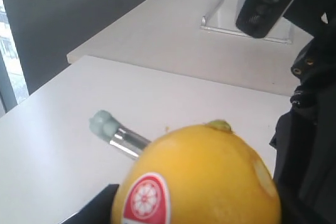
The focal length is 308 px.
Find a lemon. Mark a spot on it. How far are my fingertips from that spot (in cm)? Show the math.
Where the fingertips would meet: pixel (195, 205), depth ≈ 12.0 cm
Lemon: pixel (199, 207), depth ≈ 8.4 cm
Ahead = object depth − fingertip depth = 8.4 − 12.0 = -3.6 cm
Right of the fingertips ≈ 0.1 cm
Down from the fingertips ≈ -0.9 cm
Total distance = √(ahead² + right² + down²) = √((-3.6)² + 0.1² + (-0.9)²) = 3.7 cm
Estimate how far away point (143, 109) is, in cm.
50.2
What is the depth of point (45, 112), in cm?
49.6
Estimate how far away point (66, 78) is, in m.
0.59
